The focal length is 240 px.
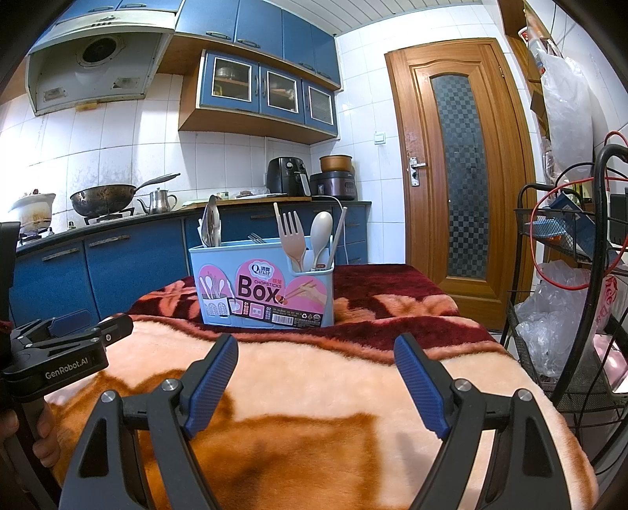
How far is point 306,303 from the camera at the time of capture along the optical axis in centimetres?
28.6

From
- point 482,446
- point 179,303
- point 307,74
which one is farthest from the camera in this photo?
point 307,74

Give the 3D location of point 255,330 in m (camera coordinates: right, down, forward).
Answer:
(-0.074, 0.072, 0.287)

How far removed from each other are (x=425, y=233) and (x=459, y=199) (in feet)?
0.975

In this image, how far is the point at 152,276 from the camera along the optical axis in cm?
69.0

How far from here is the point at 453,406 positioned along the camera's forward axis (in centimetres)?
6.2

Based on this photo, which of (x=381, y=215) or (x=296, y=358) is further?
(x=381, y=215)

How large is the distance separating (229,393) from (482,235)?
1.438 meters

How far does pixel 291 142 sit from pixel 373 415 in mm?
1893

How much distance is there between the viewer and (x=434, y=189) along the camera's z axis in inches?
48.01

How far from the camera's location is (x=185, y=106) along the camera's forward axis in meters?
0.945

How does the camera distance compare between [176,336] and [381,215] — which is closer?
[176,336]

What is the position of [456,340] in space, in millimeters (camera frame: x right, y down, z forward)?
(153, 73, 221)

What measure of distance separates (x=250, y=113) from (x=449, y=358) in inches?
53.99

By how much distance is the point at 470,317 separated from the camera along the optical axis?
123.8cm

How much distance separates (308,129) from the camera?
141.6 centimetres

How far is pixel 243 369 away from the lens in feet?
0.683

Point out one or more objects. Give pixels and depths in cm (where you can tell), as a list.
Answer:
- pale spoon [320, 235]: 31.5 cm
- beige fork [293, 239]: 26.0 cm
- black wire rack [592, 288]
- wooden door [459, 173]: 111.2 cm
